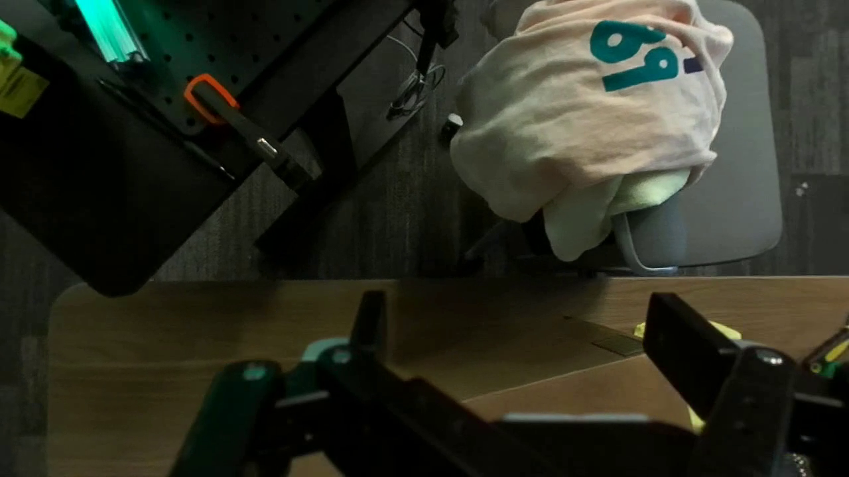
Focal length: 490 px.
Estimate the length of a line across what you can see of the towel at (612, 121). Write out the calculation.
True size ~ 17.7 cm
Opposite edges: (512, 33), (684, 185)
Size in pixels = sqrt((684 - 512)**2 + (185 - 33)**2) = 230 px
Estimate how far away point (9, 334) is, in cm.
132.6
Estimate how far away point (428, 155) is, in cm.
143.5
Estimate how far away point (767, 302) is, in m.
0.758
